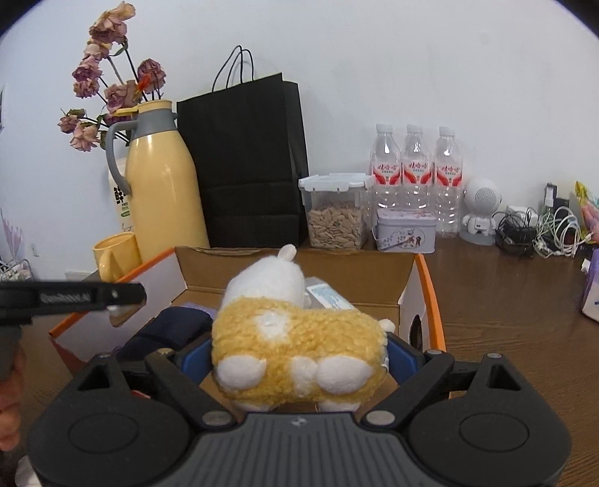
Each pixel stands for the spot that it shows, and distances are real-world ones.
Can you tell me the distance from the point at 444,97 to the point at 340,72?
21.9cm

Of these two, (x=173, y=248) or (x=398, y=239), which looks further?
(x=398, y=239)

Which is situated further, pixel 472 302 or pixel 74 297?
pixel 472 302

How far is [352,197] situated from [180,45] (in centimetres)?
60.1

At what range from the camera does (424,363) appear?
0.093 metres

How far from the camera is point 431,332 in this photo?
0.555ft

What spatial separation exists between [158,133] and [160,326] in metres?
0.328

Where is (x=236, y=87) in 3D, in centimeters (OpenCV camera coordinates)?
(-11.9, -33.8, 42.5)

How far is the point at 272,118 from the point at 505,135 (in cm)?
48.2

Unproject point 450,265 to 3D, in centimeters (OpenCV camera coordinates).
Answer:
(24.2, -0.9, 40.4)

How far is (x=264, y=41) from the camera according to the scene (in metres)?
0.454

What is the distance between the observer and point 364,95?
18.48 inches

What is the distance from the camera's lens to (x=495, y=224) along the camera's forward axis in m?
0.472

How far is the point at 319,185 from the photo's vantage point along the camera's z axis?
442 millimetres

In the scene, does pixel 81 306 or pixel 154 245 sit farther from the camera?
pixel 154 245

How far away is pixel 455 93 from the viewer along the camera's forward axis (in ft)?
1.358

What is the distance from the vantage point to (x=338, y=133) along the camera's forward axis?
0.519m

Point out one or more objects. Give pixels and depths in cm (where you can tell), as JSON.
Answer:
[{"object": "plush toy", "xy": [296, 337], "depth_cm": 10.5}, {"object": "small tin", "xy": [406, 229], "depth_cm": 44.0}, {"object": "box", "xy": [301, 259]}, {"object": "light-coloured packet", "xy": [330, 298], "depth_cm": 20.4}]
